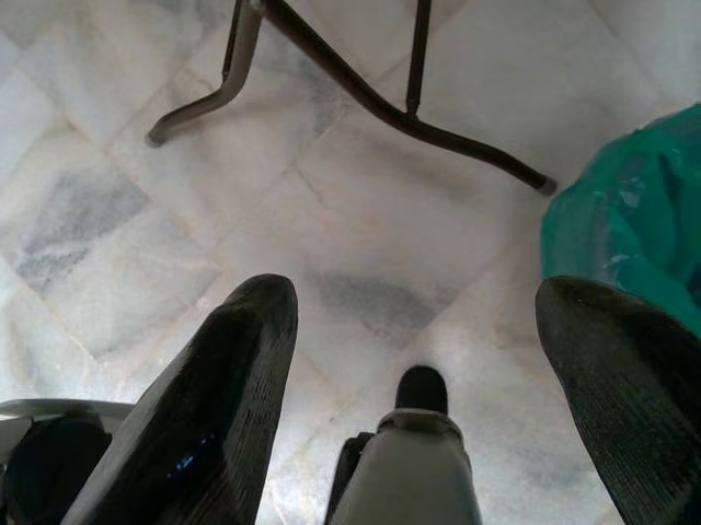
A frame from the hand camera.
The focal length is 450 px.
Query: Which has more distance from the camera: point (629, 48) or point (7, 167)?
Options: point (7, 167) | point (629, 48)
Result: point (7, 167)
Query: Does point (632, 499) lie farther from the camera than point (142, 251)?
Options: No | Yes
Result: No
Query: In this picture, how far from the camera is point (472, 209)?
Options: 65 cm | 161 cm | 254 cm | 102 cm
Result: 65 cm
Query: What is the distance between the camera and point (209, 155)?
Options: 16 cm | 73 cm | 8 cm | 35 cm
Result: 73 cm
Query: What distance is point (127, 272) from the camera at?
Options: 72 cm | 34 cm
Result: 72 cm
Query: What is the Euclidean distance between point (629, 48) and point (142, 251)?
Options: 129 cm | 82 cm
Result: 82 cm
